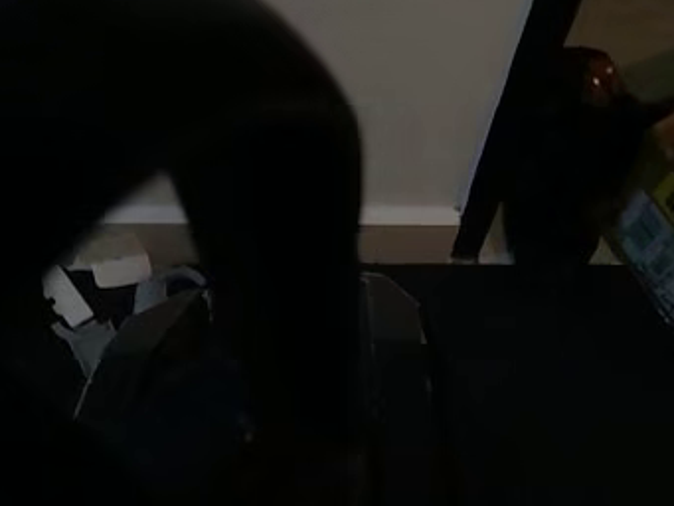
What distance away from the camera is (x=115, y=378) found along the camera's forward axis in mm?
81

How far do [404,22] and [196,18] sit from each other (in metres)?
0.542

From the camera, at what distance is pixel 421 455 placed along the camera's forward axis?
72mm

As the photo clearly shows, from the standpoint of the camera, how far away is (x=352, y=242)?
72 millimetres

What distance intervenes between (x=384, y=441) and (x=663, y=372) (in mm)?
776

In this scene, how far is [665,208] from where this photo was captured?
733 mm

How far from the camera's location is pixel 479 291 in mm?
821

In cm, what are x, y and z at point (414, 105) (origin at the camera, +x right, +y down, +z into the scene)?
(6.3, -12.2, 64.9)

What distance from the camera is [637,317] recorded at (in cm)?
80.9

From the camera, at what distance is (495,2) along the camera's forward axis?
0.557m

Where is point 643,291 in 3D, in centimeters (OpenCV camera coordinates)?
(31.7, 3.9, 82.4)

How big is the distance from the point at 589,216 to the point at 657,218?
8.1 cm

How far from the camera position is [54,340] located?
0.763 meters

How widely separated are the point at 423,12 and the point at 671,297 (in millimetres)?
400

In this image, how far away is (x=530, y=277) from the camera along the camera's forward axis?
2.726 feet

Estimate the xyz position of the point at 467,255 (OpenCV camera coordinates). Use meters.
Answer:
(0.134, 0.002, 0.827)

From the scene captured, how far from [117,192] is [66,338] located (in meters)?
0.753
